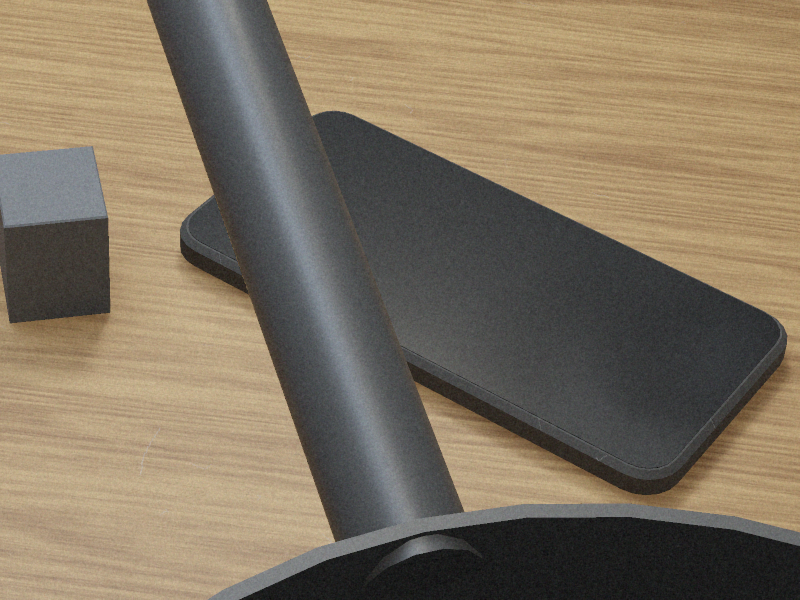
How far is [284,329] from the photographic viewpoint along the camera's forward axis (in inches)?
16.84

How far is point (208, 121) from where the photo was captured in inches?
17.90

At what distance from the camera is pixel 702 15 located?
708 mm

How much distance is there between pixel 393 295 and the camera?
0.600 metres

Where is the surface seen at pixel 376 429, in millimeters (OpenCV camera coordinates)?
(-4, 21, 412)

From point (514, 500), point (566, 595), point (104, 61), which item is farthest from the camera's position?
point (104, 61)

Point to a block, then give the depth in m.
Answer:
[53,235], 0.581 m

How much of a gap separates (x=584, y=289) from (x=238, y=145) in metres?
0.176

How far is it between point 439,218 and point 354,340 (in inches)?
7.99

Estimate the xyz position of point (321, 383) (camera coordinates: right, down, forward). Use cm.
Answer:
(-1.3, 1.4, 41.8)

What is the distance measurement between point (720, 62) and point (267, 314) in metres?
0.290

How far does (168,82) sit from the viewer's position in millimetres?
670

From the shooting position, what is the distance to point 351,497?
16.03 inches

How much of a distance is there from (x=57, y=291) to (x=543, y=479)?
124 millimetres

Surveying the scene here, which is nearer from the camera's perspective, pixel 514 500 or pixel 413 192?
pixel 514 500

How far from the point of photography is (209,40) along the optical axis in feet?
1.514

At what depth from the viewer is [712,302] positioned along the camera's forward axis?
605 mm

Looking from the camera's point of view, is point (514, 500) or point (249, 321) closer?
point (514, 500)
